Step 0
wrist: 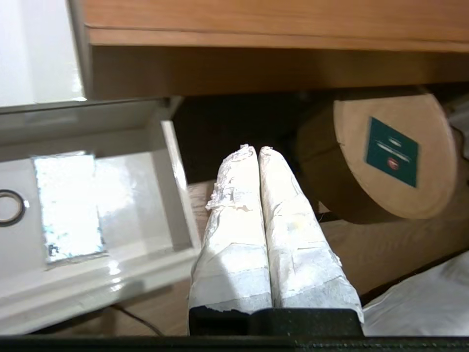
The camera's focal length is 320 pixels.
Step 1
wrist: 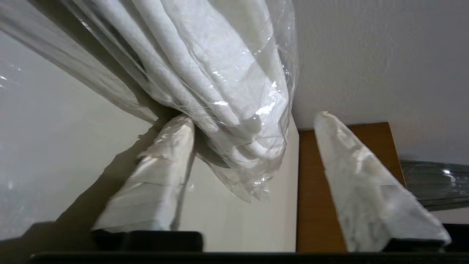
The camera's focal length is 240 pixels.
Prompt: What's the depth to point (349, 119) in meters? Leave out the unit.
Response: 0.45

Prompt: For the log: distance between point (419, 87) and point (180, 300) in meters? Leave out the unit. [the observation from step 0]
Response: 0.94

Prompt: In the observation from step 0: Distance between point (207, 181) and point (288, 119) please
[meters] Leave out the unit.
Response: 0.47

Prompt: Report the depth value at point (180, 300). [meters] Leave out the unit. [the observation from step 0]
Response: 0.99

